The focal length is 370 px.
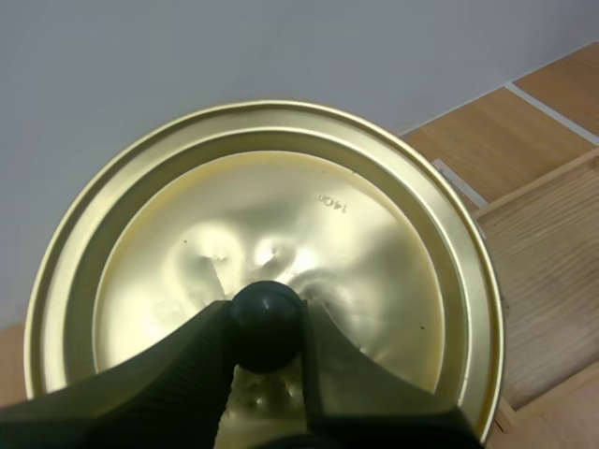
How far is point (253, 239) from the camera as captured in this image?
146mm

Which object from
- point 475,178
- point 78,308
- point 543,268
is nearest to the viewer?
point 78,308

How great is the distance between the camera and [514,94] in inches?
18.72

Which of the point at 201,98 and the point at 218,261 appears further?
the point at 201,98

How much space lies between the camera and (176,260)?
14.5 cm

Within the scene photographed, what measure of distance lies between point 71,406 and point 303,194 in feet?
0.346

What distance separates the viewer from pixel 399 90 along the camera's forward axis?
40.0 centimetres

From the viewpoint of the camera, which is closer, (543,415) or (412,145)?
(543,415)

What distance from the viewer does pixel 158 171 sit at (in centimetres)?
14.4

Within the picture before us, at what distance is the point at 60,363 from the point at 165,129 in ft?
0.310

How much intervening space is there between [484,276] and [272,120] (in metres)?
0.100

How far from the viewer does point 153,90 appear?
0.897 feet

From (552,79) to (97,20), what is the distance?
0.531 meters

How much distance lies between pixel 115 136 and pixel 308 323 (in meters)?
0.257

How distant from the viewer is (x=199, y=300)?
0.463 feet

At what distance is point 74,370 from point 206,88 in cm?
22.9

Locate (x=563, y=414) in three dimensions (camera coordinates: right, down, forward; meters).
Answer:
(0.194, 0.145, 0.272)

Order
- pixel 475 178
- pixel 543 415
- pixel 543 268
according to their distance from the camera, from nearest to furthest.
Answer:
pixel 543 415 < pixel 543 268 < pixel 475 178

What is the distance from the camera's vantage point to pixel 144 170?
0.142 m

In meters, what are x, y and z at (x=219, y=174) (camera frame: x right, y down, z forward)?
(-0.035, -0.020, 0.149)

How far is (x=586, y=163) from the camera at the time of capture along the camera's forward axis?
1.235ft

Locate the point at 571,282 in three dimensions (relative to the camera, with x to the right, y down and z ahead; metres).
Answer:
(0.235, 0.052, 0.319)

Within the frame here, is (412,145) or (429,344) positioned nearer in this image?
(429,344)
